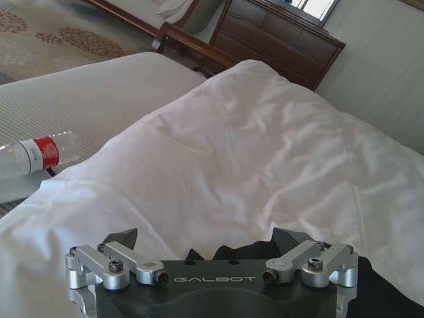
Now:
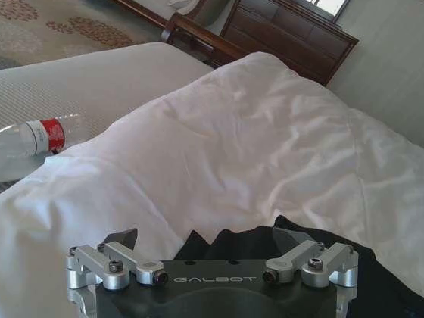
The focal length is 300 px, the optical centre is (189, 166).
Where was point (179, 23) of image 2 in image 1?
[169, 33]
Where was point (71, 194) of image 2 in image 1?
[69, 221]
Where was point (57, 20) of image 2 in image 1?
[47, 31]
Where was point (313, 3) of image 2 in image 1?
[299, 8]
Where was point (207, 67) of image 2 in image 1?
[197, 75]
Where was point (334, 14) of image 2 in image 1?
[321, 18]
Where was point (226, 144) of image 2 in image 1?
[220, 158]
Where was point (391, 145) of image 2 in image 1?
[381, 149]
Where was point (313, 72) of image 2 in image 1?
[302, 76]
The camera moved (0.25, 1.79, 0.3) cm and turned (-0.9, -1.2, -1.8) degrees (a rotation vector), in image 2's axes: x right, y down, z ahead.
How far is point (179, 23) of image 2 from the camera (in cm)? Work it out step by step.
In image 1: (169, 33)
Lens distortion: small
Corrected for the turn = (169, 33) rotated by (0.9, 1.2, 1.8) degrees = (179, 27)
Shift in y = 27 − 23 = 4 px, too small to triangulate
Depth by eye ≈ 159.0 cm
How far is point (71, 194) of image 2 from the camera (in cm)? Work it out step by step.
In image 1: (69, 221)
Lens distortion: small
Corrected for the turn = (69, 221) rotated by (0.9, 1.2, 1.8) degrees = (75, 212)
Shift in y = 212 − 194 = 18 px
Pixels from centre = 212 − 166 = 46 px
Depth = (focal length × move down − pixels from centre × move ahead) ÷ shift = (300 × 1.79 − 46 × 0.3) ÷ 18 = (537 − 13.8) ÷ 18 = 523.2 ÷ 18 = 29.1 cm
